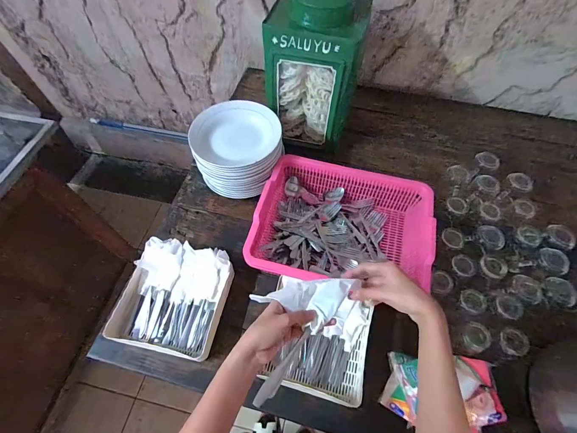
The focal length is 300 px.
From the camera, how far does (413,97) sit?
112.9cm

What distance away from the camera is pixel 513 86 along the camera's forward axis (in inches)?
39.79

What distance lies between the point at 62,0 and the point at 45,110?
86.6cm

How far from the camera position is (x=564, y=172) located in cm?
94.3

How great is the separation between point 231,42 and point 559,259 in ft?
4.032

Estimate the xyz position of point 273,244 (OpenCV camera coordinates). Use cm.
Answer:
(-3.6, 6.8, 72.9)

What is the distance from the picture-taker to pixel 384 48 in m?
1.014

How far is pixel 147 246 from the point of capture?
0.685 meters

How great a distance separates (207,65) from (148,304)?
1.033 metres

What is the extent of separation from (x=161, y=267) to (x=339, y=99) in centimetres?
59.9

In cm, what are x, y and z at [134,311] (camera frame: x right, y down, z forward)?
(-34.3, 21.1, 66.7)

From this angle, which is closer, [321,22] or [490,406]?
[490,406]

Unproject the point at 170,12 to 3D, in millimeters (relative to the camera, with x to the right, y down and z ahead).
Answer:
(-436, -753, 1107)

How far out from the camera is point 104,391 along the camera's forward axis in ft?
3.706

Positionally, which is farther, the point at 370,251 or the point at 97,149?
the point at 97,149

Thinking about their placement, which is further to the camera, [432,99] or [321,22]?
[432,99]

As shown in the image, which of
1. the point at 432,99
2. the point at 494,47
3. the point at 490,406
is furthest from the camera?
the point at 432,99

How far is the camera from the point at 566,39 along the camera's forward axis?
33.67 inches

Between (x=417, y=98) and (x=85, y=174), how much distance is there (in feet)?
5.899

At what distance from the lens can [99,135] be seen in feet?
5.599

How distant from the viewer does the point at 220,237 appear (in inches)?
31.46

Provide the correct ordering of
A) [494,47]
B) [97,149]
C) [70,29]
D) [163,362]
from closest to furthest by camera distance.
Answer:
[163,362] → [494,47] → [70,29] → [97,149]

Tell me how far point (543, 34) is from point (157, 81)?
57.55 inches
